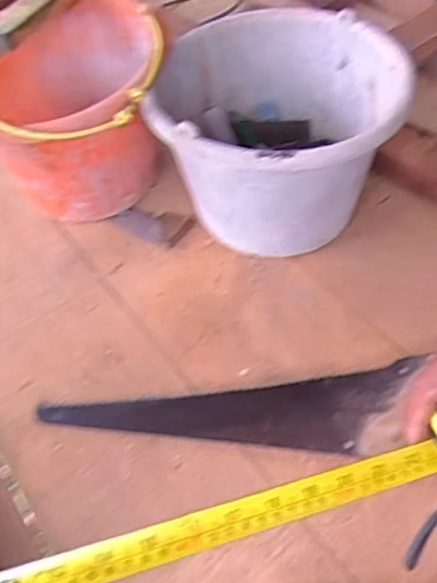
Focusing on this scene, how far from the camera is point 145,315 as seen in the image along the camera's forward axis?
25.51 inches

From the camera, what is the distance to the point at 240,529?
343mm

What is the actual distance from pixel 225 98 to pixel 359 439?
42.7 centimetres

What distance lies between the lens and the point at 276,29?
67.0 cm

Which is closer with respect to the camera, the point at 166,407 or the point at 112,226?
the point at 166,407

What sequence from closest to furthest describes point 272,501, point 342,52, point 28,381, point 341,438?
point 272,501, point 341,438, point 28,381, point 342,52

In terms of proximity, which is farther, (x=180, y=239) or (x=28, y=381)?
(x=180, y=239)

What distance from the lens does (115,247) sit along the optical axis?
27.50 inches

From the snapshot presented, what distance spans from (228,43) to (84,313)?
1.159 feet

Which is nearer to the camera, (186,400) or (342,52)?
(186,400)

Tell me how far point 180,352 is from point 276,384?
0.109 m

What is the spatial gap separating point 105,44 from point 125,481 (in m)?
0.518

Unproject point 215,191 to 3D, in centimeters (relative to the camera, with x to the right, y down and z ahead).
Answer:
(-0.3, -10.4, 60.8)

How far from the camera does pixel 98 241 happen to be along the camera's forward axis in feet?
2.319

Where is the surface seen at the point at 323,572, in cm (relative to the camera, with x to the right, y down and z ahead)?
(8.5, 22.7, 48.4)

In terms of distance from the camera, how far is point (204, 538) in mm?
336

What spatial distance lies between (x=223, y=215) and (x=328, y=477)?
34.6 centimetres

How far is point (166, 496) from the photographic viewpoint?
0.534 meters

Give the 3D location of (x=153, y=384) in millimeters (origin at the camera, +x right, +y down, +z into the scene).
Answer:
(-65, 94, 594)

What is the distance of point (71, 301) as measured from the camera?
2.178ft

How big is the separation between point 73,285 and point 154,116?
0.229 m

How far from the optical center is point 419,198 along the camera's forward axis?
73.0cm

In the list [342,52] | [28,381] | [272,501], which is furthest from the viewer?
[342,52]
